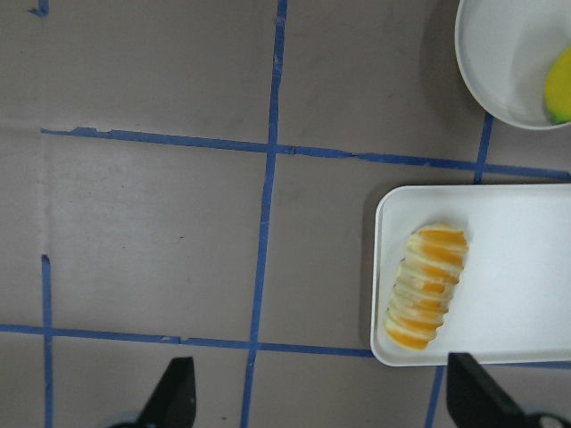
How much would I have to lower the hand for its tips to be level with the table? ~318 millimetres
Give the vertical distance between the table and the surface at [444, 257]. ~40 millimetres
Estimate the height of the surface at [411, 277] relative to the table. ~35 millimetres
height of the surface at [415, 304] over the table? ~42 millimetres
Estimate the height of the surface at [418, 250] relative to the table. ~32 millimetres
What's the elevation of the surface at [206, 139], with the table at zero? ~0 millimetres
